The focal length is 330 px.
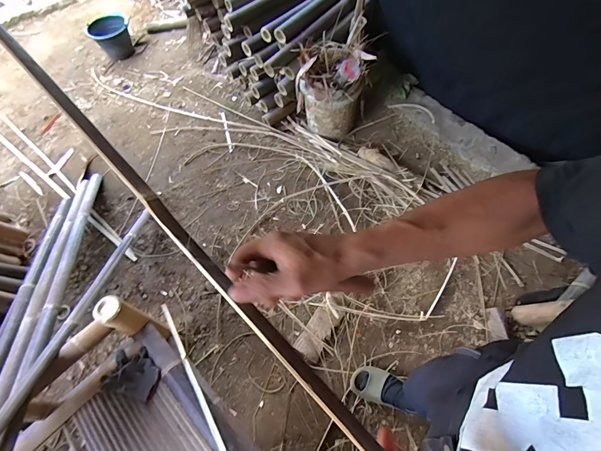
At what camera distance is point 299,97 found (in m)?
1.604

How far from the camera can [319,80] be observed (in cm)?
149.0

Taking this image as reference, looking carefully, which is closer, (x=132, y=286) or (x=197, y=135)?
(x=132, y=286)

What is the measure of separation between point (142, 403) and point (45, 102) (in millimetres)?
2060

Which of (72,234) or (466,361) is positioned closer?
(466,361)

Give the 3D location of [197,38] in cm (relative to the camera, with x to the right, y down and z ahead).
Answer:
(-69.8, -126.5, 225.5)

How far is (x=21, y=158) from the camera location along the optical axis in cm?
187.9

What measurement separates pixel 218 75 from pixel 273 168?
788mm

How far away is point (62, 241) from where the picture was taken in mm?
1357

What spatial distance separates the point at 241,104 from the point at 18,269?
1359 mm

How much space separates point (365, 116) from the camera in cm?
182.2

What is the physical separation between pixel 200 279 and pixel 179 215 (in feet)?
1.262

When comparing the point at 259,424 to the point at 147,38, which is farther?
the point at 147,38

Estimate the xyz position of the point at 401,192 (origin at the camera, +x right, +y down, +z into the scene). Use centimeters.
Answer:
(47.8, -15.7, 157.3)

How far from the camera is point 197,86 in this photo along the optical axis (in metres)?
2.093

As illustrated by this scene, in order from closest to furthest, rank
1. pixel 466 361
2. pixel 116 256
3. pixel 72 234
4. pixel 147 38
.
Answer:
pixel 466 361 → pixel 72 234 → pixel 116 256 → pixel 147 38

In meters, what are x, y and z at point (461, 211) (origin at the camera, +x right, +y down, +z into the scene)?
(0.161, -0.014, 0.334)

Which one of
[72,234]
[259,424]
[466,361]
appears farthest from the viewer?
[72,234]

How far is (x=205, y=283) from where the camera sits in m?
1.467

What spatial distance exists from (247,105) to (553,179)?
181.7cm

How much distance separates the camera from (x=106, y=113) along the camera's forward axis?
2.011 m

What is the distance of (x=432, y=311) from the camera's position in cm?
134.4

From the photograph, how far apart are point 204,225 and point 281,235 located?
1.371m
